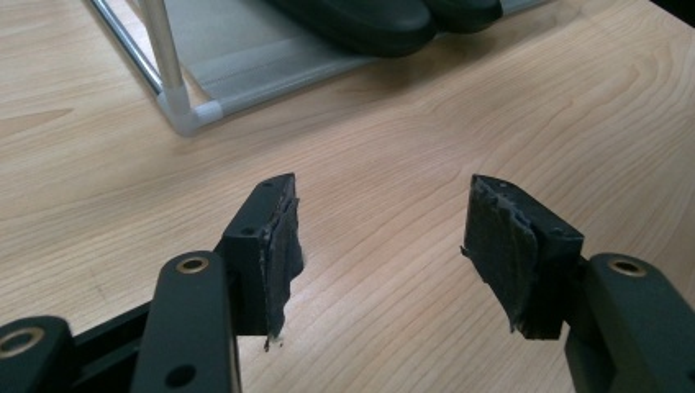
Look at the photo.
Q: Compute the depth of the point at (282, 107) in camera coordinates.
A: 0.231 m
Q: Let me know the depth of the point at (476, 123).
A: 0.264 m
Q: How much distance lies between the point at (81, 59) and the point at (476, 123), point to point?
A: 0.265 m
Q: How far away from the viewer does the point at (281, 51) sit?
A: 0.253 m
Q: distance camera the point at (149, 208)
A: 0.174 m
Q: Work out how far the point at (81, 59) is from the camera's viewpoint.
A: 0.216 m
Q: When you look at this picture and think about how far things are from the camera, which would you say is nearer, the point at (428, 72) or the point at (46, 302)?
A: the point at (46, 302)
